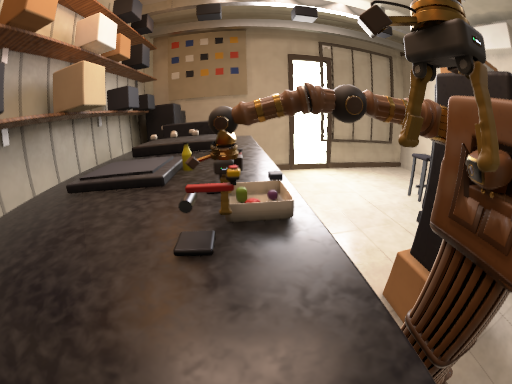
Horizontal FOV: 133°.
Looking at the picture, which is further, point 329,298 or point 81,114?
point 81,114

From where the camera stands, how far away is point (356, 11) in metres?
2.478

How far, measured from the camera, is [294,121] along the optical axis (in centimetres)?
434.5

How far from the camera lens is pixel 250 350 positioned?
0.237 meters

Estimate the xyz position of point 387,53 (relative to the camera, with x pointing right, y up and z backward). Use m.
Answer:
(3.220, 3.391, -3.982)

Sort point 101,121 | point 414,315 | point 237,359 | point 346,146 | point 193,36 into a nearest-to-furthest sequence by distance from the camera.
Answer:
point 237,359
point 414,315
point 101,121
point 193,36
point 346,146

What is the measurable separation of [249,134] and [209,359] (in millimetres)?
4426

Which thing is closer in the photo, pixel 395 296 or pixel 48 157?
pixel 395 296

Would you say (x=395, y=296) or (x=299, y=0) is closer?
(x=395, y=296)

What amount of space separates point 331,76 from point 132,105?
3887 mm

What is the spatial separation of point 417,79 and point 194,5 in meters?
3.532

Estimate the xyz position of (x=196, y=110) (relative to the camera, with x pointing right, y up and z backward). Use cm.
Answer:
(-120.3, 164.8, -414.7)

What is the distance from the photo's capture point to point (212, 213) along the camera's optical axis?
25.48 inches

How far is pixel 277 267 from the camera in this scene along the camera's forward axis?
40.6 cm

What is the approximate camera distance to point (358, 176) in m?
4.112

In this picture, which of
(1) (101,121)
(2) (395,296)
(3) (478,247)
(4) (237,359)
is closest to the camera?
(4) (237,359)

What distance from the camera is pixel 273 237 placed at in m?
0.512

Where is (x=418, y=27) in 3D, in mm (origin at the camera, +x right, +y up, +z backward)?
(160, 162, -132)

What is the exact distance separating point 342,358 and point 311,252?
25.1 cm

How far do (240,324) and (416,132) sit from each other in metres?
0.345

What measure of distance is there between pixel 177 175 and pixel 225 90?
3.517 meters

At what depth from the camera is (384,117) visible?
449 millimetres

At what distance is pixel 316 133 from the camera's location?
4.518 m
